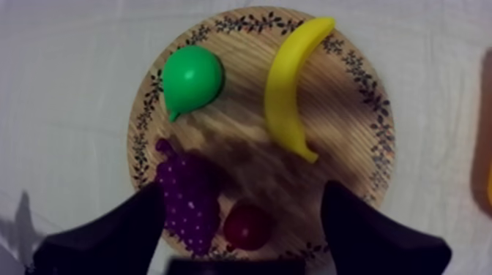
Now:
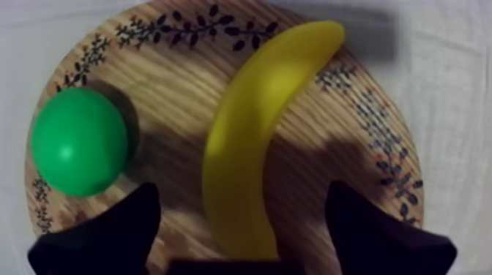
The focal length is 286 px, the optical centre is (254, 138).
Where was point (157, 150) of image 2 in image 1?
[235, 88]
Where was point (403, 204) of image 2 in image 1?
[379, 115]
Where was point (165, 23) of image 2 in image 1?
[244, 20]
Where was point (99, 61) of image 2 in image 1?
[203, 39]
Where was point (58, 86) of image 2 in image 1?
[171, 52]
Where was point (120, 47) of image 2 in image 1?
[217, 32]
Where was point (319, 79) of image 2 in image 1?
[325, 47]
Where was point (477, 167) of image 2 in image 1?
[433, 102]
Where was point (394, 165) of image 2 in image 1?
[370, 91]
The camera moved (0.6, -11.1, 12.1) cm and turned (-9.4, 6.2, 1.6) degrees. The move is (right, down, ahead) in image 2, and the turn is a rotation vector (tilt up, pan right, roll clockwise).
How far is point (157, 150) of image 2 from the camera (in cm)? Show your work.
Match in image 1: (235, 88)
Lens distortion: small
Without the rotation = (235, 88) rotated by (9.4, -6.2, -1.6) degrees = (200, 38)
Shift in y = 38 - 150 = -112 px
Pixels from centre = 38 - 138 = -100 px
Depth = (focal length * move down - pixels from centre * move ahead) / shift = (286 * (-11.1) - (-100) * 12.1) / (-112) = (-3174.6 - (-1210)) / (-112) = -1964.6 / (-112) = 17.5 cm
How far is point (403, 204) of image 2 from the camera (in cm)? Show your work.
Match in image 1: (379, 115)
Lens distortion: too large to triangulate
Depth by eye ~ 15.3 cm
